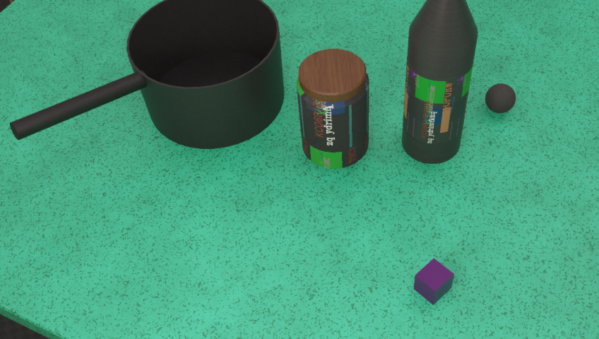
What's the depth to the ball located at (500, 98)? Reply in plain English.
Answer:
It's roughly 0.93 m from the lens.
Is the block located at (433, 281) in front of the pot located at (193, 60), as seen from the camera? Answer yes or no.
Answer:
yes
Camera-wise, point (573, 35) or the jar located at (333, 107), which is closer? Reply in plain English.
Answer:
The jar located at (333, 107) is closer to the camera.
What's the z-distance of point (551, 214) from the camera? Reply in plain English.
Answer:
Close to 0.85 m.
